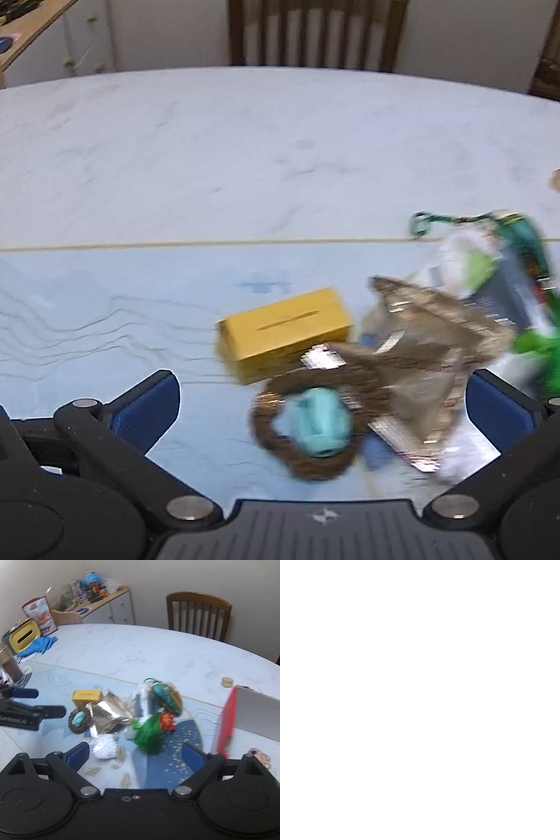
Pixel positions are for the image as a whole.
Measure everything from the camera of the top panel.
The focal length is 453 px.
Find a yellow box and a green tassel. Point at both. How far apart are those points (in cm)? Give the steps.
Yellow box: at (285, 328), depth: about 25.2 cm
Green tassel: at (559, 354), depth: about 24.3 cm
Gap across the image: about 16.5 cm
Depth gap = 25.2 - 24.3 = 0.9 cm
Distance = sqrt(gap across the image^2 + depth gap^2) = sqrt(16.5^2 + 0.9^2) = 16.5 cm
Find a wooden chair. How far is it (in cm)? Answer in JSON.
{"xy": [326, 20], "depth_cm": 102.4}
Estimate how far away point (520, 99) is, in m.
0.559
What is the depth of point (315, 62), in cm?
111.3
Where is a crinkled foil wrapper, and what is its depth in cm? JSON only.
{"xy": [418, 347], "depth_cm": 24.1}
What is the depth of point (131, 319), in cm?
28.1
